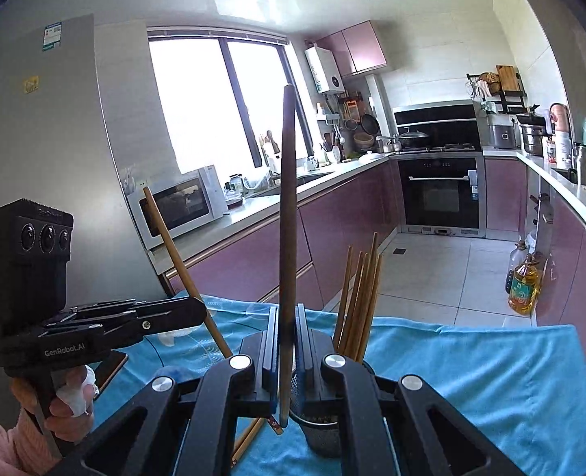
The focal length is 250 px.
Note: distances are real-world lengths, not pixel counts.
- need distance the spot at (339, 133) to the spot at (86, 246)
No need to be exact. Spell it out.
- eight feet
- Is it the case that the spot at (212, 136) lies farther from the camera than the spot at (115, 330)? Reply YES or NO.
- YES
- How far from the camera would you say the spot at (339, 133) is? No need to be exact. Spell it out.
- eight feet
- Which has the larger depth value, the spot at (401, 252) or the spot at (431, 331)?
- the spot at (401, 252)
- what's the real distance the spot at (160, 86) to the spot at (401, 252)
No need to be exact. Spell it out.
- seven feet
